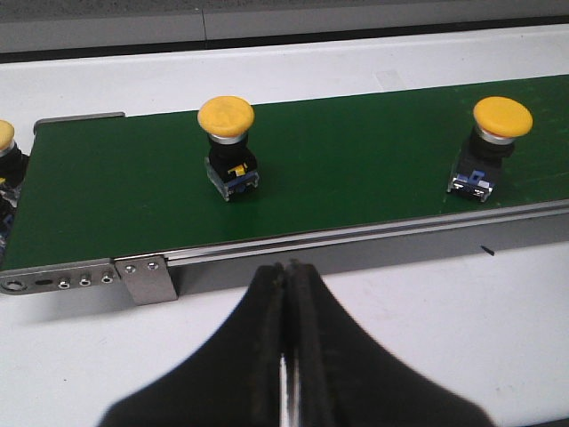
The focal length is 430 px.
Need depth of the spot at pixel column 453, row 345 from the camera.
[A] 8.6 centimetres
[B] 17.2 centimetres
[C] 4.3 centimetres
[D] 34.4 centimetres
D
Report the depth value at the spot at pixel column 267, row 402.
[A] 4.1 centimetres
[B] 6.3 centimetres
B
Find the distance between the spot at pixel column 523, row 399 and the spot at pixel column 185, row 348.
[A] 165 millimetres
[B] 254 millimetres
B
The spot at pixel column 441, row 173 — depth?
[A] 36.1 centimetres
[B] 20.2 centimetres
A
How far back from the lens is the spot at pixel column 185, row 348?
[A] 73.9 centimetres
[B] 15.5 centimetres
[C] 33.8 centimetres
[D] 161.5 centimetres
C
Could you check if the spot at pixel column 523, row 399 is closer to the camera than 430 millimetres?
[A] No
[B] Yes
B
